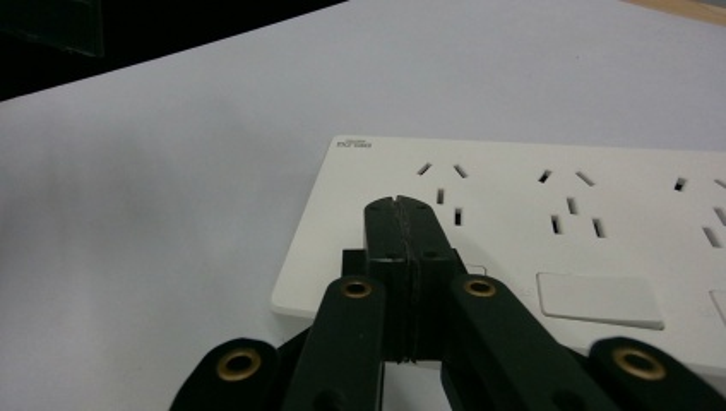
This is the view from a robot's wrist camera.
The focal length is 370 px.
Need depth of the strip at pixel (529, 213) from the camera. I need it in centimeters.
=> The camera is 12.5 cm from the strip at pixel (529, 213).
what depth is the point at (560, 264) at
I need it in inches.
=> Around 4.4 in.
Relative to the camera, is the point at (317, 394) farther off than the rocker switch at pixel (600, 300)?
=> No.
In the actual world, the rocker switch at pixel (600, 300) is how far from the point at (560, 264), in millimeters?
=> approx 14 mm
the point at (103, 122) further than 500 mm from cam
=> No.
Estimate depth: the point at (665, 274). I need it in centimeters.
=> Maybe 10.5 cm.
